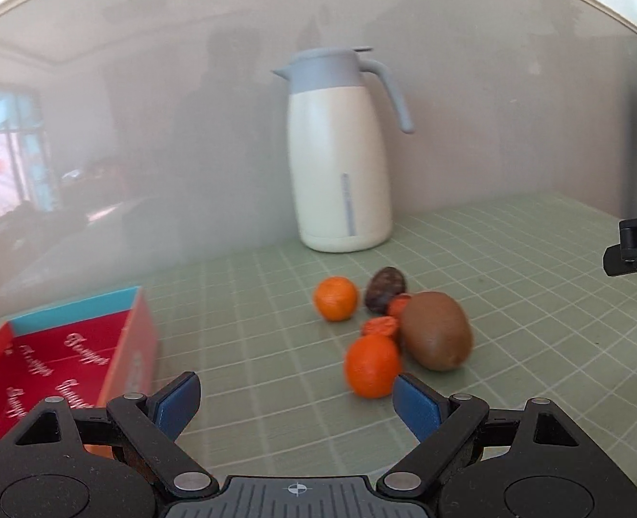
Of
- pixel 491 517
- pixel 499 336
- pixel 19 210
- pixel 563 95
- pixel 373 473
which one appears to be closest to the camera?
pixel 491 517

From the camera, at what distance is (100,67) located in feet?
1.35

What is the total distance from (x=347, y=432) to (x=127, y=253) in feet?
1.51

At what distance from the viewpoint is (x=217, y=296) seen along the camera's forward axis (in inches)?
15.49

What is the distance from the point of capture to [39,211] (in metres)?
0.45

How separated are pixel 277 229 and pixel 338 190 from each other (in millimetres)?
162

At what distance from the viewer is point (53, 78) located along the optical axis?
1.286ft

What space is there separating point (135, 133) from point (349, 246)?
355mm

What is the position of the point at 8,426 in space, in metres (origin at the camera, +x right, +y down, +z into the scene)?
(-0.264, 0.136, 0.193)

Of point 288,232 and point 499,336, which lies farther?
point 288,232

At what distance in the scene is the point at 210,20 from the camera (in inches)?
17.21

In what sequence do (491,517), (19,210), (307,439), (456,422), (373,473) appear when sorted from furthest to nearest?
(19,210) → (307,439) → (373,473) → (456,422) → (491,517)

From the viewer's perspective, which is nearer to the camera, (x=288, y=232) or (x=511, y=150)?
(x=288, y=232)

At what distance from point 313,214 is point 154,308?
9.02 inches

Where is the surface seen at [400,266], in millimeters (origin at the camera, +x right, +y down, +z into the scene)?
(95, 7, 407)

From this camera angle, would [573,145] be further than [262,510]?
Yes

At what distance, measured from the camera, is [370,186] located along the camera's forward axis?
17.50 inches

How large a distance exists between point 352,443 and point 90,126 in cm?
54.1

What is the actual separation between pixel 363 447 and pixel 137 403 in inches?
5.55

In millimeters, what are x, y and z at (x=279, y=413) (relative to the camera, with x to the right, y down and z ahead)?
(-25, 100, 217)

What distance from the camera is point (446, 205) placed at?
625 mm

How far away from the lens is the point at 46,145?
0.42 m

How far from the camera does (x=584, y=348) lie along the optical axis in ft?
0.72
